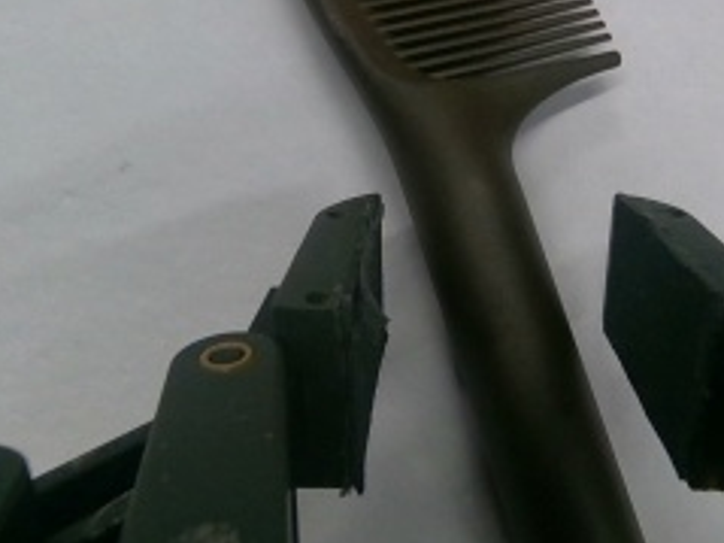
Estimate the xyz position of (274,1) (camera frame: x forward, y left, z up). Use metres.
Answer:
(0.125, 0.016, 0.051)

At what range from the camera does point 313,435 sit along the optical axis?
0.245 ft

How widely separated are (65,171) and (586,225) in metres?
0.10

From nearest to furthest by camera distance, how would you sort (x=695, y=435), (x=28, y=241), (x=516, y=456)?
(x=695, y=435)
(x=516, y=456)
(x=28, y=241)

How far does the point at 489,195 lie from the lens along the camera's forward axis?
10.8cm

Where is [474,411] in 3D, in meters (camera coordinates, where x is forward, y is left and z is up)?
(0.109, -0.019, -0.023)

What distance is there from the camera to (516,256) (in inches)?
4.15

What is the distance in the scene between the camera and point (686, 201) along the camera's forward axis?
0.386 ft

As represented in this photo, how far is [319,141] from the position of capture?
0.12 meters

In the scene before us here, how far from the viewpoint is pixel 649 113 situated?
12.0 cm

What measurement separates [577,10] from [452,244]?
0.176 ft

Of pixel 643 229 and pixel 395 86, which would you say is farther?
pixel 395 86

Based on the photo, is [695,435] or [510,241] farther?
[510,241]

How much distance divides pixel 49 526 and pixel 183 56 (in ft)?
0.29

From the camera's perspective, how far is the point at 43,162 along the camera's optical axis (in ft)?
0.40

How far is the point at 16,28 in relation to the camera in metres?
0.13

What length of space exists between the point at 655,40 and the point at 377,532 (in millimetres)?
105

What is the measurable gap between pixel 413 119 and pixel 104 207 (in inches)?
2.25

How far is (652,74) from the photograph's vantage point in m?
0.12

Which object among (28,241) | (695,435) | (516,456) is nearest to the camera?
(695,435)

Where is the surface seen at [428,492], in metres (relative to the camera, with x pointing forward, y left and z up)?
(0.114, -0.012, -0.038)

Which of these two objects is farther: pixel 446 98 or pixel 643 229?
pixel 446 98
